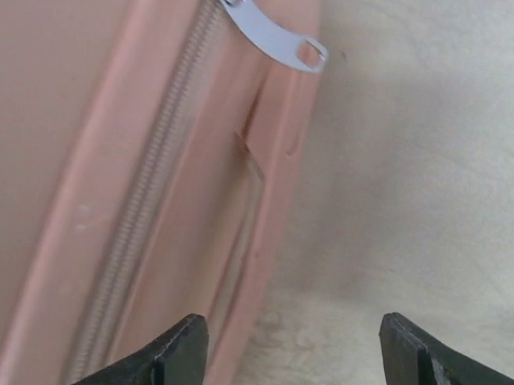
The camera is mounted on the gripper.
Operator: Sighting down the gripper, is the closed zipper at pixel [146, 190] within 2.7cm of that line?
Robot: no
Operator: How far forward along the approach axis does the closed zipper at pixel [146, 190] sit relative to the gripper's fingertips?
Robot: 2.4cm
